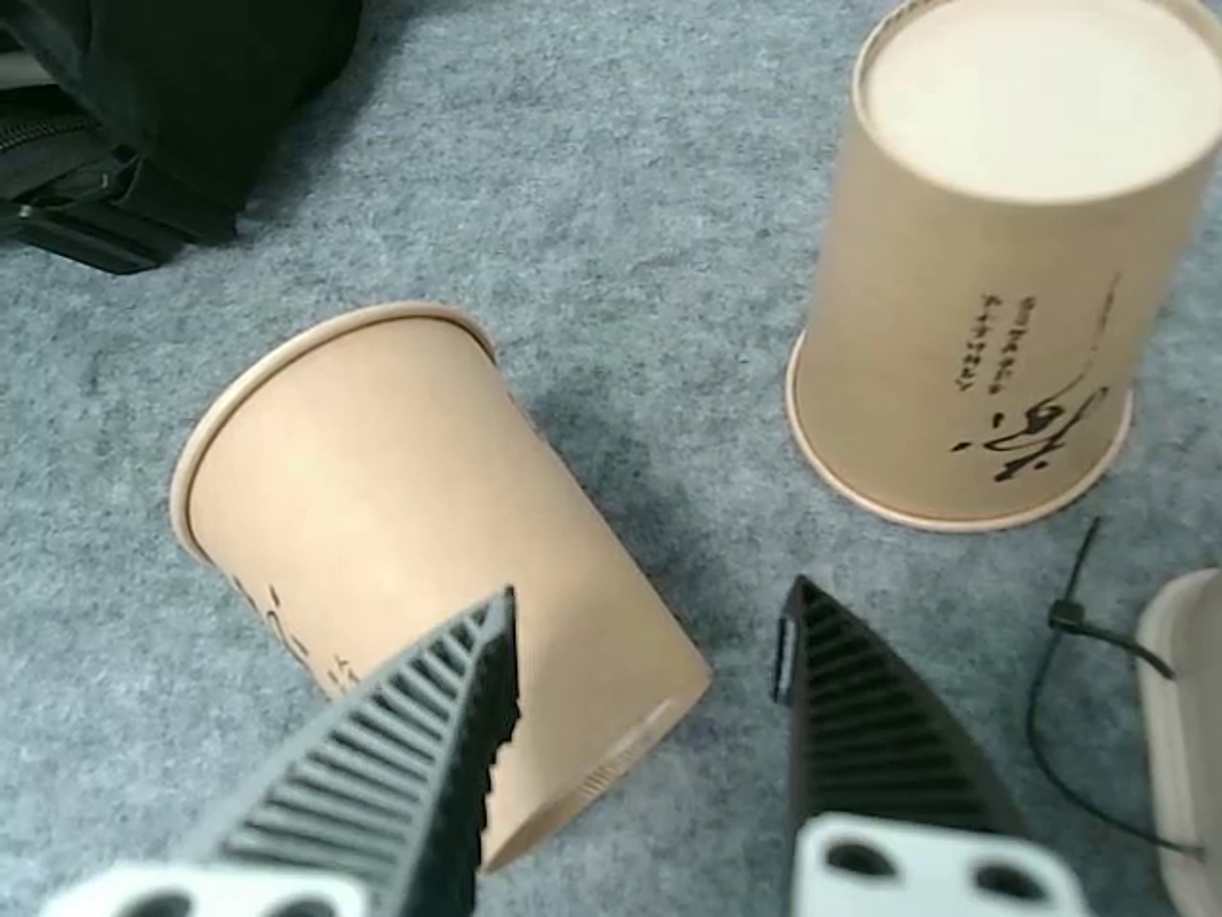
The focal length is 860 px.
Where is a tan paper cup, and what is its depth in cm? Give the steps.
Position in the image: (367, 482)
Endpoints: (319, 681), (557, 457)
Span in pixels = sqrt((557 - 319)^2 + (681 - 457)^2) = 327 px
Physical span ≈ 6.0 cm
Distance = focal length * physical span / span in pixels = 860 * 6.0 / 327 = 15.8 cm
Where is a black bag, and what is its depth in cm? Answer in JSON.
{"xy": [128, 157], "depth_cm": 24.3}
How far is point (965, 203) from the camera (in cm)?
12.5
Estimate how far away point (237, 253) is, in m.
0.286
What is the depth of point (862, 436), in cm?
18.3
